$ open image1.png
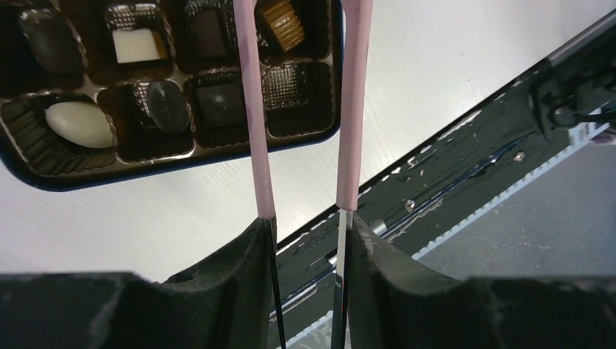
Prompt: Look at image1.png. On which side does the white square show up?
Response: left

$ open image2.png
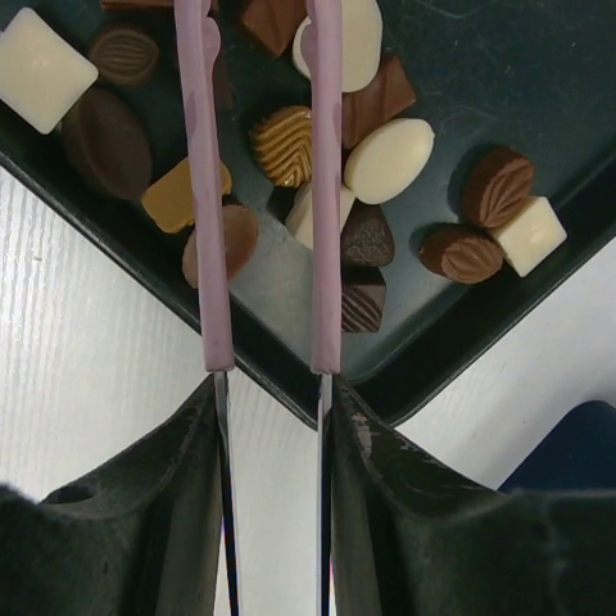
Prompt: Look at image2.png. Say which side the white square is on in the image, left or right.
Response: left

